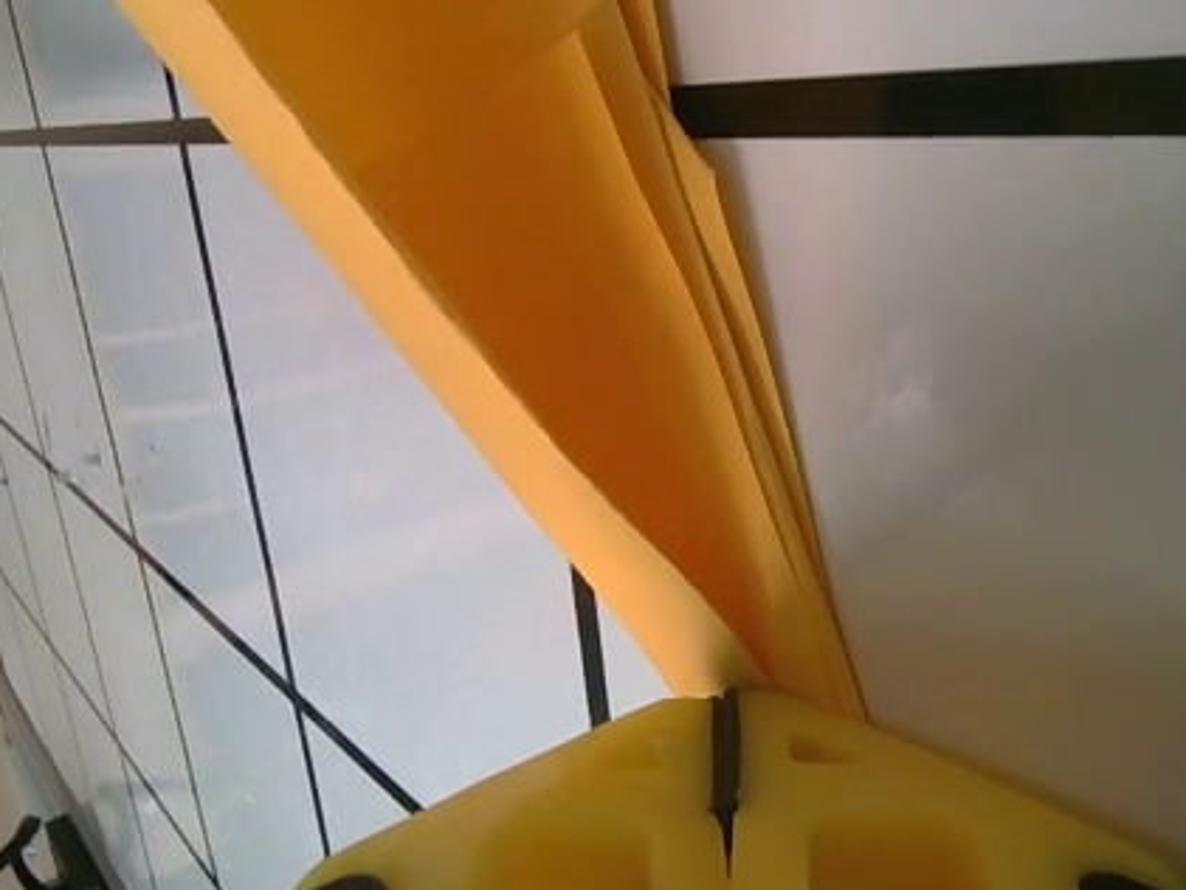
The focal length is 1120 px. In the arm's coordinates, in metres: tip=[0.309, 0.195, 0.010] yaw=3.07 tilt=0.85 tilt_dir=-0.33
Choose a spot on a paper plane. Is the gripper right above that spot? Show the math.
Paper plane: at (373, 32)
Going straight down, the gripper lands at: (765, 740)
Offset right in the picture ≈ -0.012 m
Offset up in the picture ≈ 0.059 m
Picture right, in the arm's axes = (cos(yaw), sin(yaw)) = (cos(3.07), sin(3.07)) = (-0.997, 0.072)
Picture up, in the arm's axes = (-sin(yaw), cos(yaw)) = (-0.072, -0.997)
Move = offset right × picture right + offset up × picture up = -0.012 × (-0.997, 0.072) + 0.059 × (-0.072, -0.997) = (0.008, -0.060) m
Target = tip + move = (0.309, 0.195) + (0.008, -0.060) = (0.317, 0.135) m
Distance to move = √(0.008² + (-0.060)²) = 0.061 m
Lined up (within 0.02 m)? 0.061 ≥ 0.02, so no
